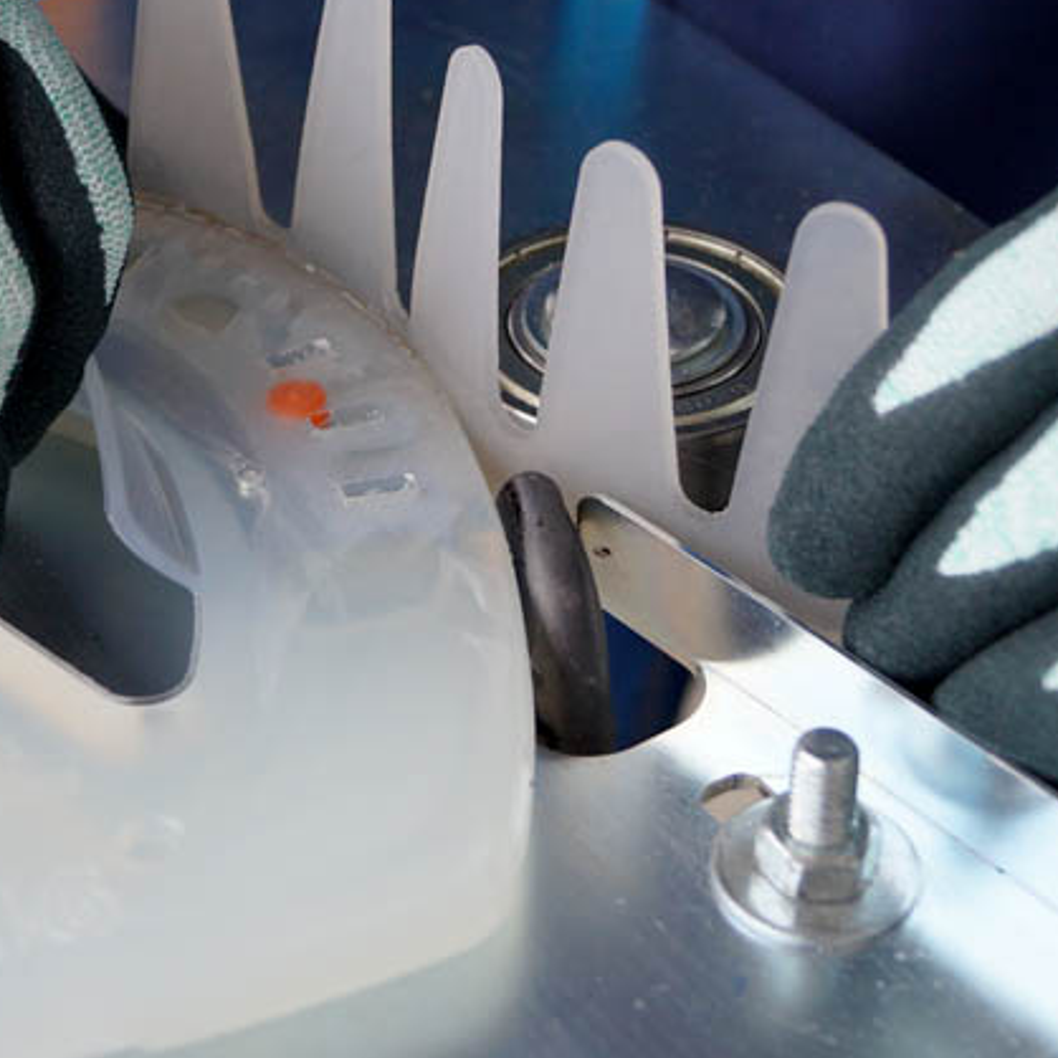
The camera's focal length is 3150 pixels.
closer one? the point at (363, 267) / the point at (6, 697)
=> point at (6, 697)
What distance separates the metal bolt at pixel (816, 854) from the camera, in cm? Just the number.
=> 34.8
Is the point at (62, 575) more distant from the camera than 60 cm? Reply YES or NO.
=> NO
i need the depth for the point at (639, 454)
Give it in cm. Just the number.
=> 38.5
